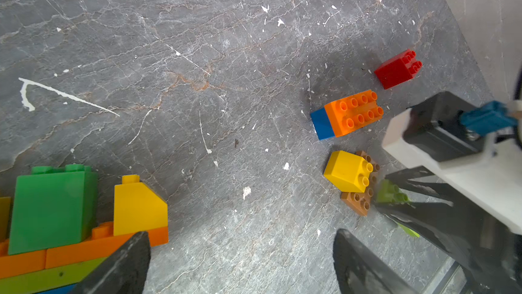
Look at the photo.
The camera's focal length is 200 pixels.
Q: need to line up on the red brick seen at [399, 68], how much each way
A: Needs 216 millimetres to the right and 31 millimetres up to point at the red brick seen at [399, 68].
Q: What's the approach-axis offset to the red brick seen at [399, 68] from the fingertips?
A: 220 millimetres more.
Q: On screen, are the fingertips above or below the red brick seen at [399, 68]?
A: The fingertips appear below the red brick seen at [399, 68] in the picture.
